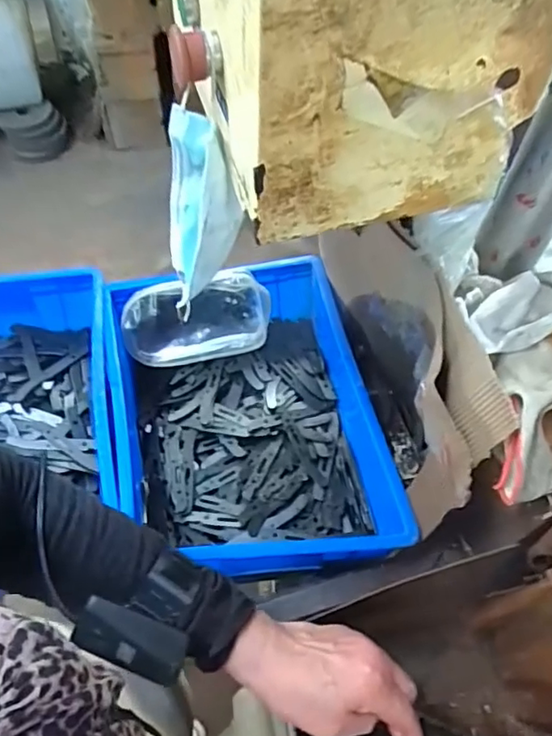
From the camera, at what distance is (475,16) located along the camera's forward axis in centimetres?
35.1

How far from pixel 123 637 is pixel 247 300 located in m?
0.515

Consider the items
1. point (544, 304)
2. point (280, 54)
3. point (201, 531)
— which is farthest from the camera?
point (201, 531)

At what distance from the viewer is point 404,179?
43.5 cm

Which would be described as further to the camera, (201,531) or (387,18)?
(201,531)

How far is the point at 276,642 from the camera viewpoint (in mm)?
392

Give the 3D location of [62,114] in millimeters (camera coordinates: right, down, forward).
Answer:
(-726, -848, 2019)

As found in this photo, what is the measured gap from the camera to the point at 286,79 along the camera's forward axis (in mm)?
342

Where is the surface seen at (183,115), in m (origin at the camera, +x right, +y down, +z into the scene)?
(-0.076, -0.203, 0.489)

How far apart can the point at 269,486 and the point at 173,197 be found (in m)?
0.342

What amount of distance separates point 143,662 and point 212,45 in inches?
16.49

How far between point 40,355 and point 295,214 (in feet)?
1.705

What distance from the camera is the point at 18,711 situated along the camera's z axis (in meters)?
0.217

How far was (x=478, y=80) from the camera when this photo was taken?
38.7cm

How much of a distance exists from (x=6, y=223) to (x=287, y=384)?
4.597 ft

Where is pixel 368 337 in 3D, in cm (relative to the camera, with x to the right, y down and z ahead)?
(11.2, -3.5, 72.6)

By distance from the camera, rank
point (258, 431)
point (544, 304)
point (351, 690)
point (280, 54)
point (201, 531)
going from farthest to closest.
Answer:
point (258, 431)
point (201, 531)
point (544, 304)
point (351, 690)
point (280, 54)

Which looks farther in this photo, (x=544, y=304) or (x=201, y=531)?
(x=201, y=531)

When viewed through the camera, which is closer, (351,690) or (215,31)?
(351,690)

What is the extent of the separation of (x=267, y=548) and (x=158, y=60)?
5.563 ft

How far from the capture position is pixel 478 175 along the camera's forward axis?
1.497ft

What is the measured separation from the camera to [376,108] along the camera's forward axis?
380 mm

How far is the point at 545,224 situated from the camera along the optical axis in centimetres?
56.2
